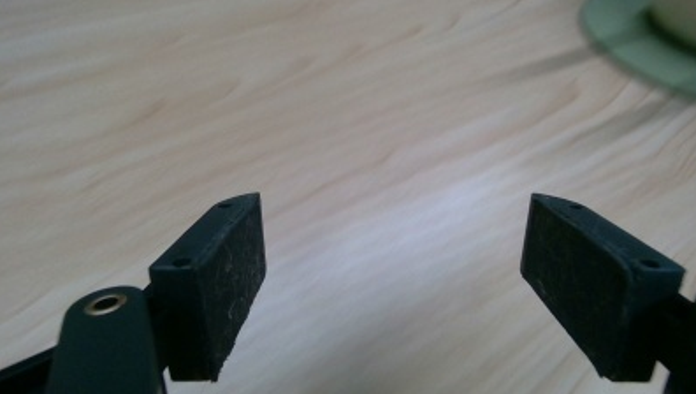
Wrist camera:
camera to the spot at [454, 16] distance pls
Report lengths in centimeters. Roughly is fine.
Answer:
About 28 cm
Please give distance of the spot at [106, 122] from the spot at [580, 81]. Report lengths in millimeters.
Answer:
About 277 mm
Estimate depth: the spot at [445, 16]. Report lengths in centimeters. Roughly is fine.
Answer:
About 28 cm
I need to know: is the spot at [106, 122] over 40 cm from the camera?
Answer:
No
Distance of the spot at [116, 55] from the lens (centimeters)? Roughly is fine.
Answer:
About 24 cm
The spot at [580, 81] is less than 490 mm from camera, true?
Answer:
Yes
